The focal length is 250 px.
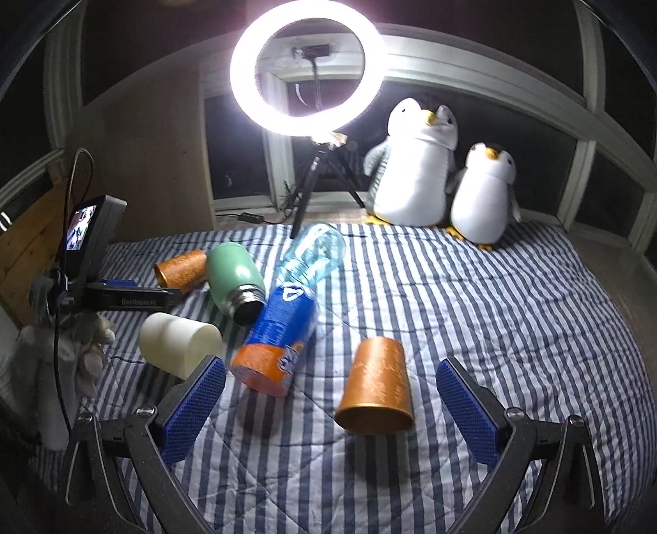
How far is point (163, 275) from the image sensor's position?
331mm

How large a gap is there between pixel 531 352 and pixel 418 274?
0.23m

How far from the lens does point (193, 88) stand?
0.35 m

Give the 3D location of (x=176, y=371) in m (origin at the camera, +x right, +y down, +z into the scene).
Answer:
(-0.178, 0.101, 0.244)

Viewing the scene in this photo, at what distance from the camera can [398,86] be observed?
1.359 feet

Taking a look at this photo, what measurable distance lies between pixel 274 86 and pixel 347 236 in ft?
1.21

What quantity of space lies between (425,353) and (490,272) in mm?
227

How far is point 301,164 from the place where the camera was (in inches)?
22.39

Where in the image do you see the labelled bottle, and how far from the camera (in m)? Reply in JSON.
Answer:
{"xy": [283, 329], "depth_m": 0.266}

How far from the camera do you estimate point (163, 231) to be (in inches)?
20.94

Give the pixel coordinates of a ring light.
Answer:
[306, 62]

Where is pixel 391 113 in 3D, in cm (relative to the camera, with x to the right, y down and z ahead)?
(13.6, -38.1, 45.9)

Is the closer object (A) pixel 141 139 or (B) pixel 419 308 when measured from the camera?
(B) pixel 419 308

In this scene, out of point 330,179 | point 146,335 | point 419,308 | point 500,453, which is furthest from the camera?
point 330,179

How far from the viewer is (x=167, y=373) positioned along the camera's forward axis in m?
0.28

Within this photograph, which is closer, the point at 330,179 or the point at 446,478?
the point at 446,478

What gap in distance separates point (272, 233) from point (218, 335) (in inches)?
10.80

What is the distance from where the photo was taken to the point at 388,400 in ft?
0.64

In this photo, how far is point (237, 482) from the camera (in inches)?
7.45
